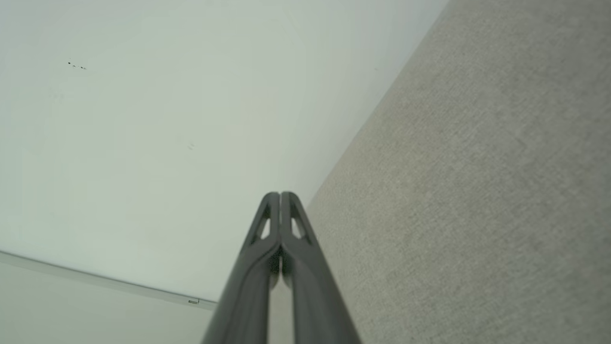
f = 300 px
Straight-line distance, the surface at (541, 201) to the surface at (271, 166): 22.0 inches.
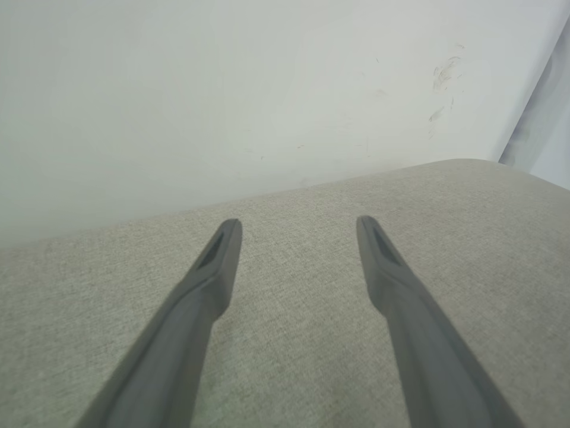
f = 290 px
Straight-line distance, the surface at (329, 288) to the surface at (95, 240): 6.7 inches.
